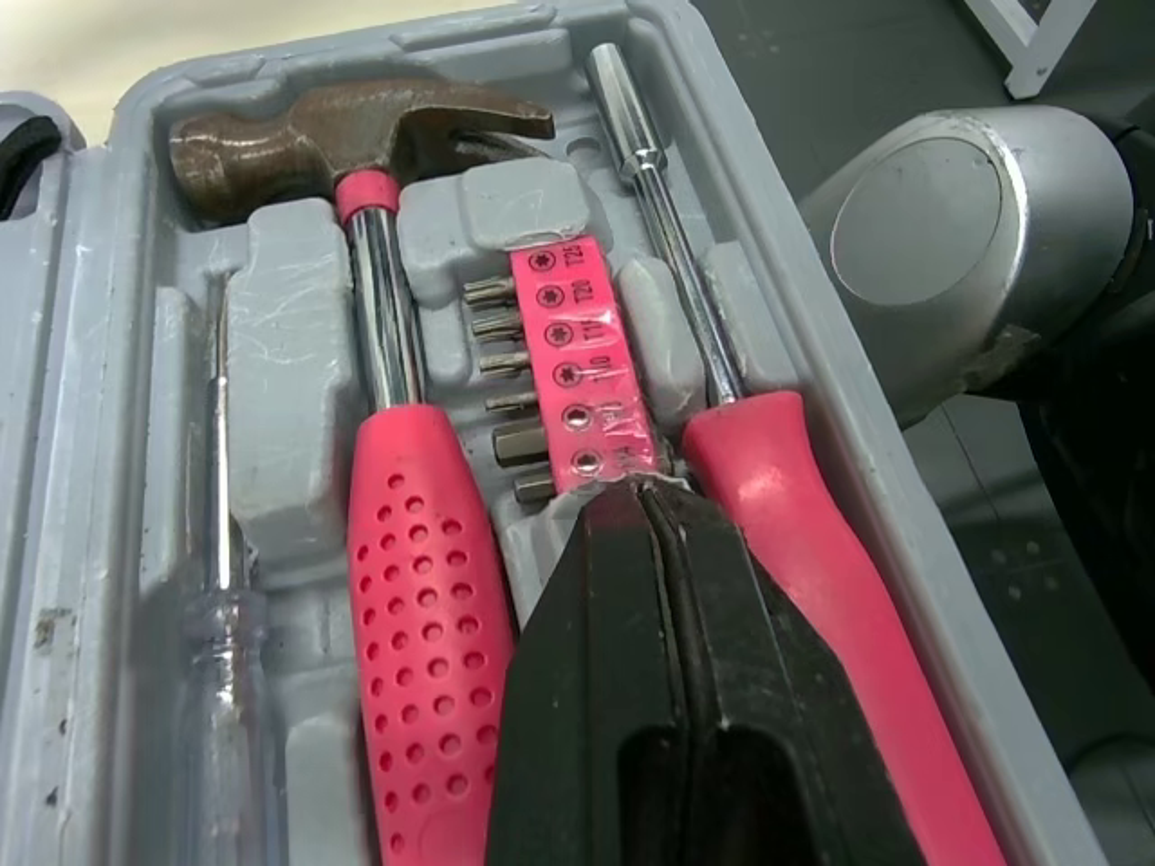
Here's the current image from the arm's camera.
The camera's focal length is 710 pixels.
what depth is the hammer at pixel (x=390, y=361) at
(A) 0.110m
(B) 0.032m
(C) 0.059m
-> (A)
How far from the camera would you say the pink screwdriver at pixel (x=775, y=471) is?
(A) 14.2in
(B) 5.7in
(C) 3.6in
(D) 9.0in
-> (C)
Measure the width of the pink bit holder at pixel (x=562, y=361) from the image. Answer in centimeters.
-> 1.5cm
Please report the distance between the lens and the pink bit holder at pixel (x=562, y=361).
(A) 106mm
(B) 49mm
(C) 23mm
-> (A)
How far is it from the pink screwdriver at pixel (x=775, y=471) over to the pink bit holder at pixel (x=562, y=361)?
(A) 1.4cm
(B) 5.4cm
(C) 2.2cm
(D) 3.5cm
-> (D)
